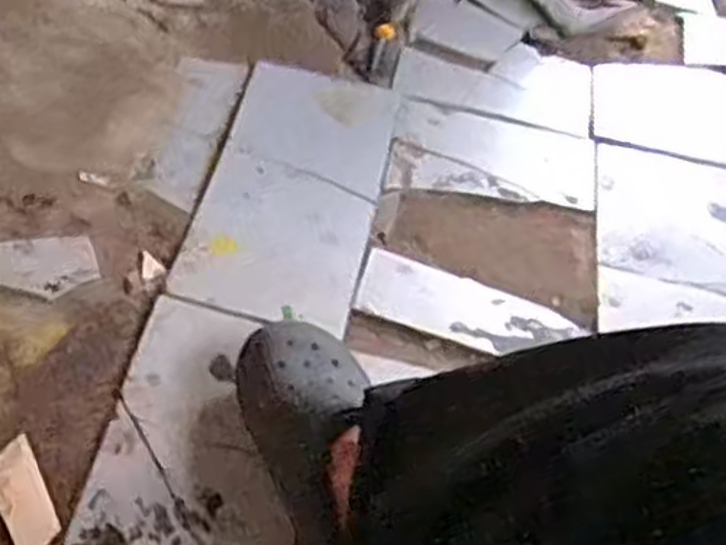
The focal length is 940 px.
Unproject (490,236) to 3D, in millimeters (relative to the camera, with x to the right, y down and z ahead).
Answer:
(139, -41, 1078)

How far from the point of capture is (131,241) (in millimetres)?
994

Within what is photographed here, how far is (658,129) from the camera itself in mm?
1243

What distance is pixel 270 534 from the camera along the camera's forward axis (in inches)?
32.02

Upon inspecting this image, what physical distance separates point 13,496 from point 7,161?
408mm

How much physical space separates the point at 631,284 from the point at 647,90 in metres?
0.346

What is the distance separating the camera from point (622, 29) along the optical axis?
4.535 ft

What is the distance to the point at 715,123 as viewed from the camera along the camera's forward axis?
1.279 meters

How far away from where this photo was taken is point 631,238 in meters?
1.131

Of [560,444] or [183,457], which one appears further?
[183,457]

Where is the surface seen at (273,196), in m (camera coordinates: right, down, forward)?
(-0.102, -0.086, 1.057)

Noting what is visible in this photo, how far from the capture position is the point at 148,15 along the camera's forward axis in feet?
4.032

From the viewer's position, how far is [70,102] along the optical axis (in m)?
1.108

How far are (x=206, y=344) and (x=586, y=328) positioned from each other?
39.5 centimetres

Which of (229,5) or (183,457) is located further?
(229,5)

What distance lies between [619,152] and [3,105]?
744 millimetres

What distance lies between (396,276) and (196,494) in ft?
1.076

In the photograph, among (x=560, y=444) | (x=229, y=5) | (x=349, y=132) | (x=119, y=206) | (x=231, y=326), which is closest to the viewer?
(x=560, y=444)

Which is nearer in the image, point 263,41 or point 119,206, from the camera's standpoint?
point 119,206

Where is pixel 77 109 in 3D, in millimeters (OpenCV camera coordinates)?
(-347, -198, 1104)

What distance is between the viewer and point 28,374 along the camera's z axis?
34.36 inches

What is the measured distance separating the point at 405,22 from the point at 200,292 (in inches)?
21.22

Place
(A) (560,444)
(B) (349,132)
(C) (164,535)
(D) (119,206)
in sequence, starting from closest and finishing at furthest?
(A) (560,444) → (C) (164,535) → (D) (119,206) → (B) (349,132)
